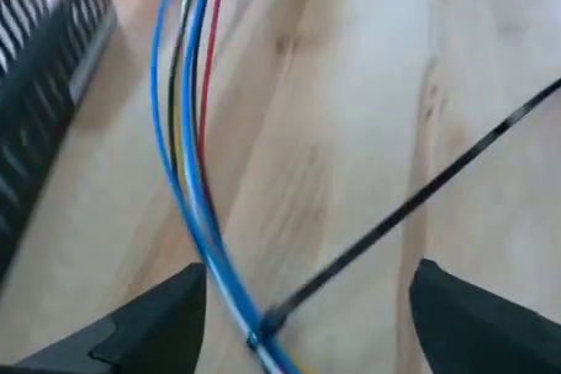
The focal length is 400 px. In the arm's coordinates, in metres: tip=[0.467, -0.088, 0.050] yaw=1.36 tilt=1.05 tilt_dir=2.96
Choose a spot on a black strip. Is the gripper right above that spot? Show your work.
Black strip: pixel (275, 315)
Going straight down, the gripper lands at: (302, 356)
Offset right in the image ≈ -0.011 m
Offset up in the image ≈ 0.017 m
Image right, in the arm's axes = (cos(yaw), sin(yaw)) = (cos(1.36), sin(1.36)) = (0.209, 0.978)
Image up, in the arm's axes = (-sin(yaw), cos(yaw)) = (-0.978, 0.209)
Move = offset right × image right + offset up × image up = -0.011 × (0.209, 0.978) + 0.017 × (-0.978, 0.209) = (-0.019, -0.007) m
Goal = tip + move = (0.467, -0.088) + (-0.019, -0.007) = (0.448, -0.095) m
Distance to move = √((-0.019)² + (-0.007)²) = 0.02025 m
Lined up (within 0.02 m)? 0.02025 ≥ 0.02, so no
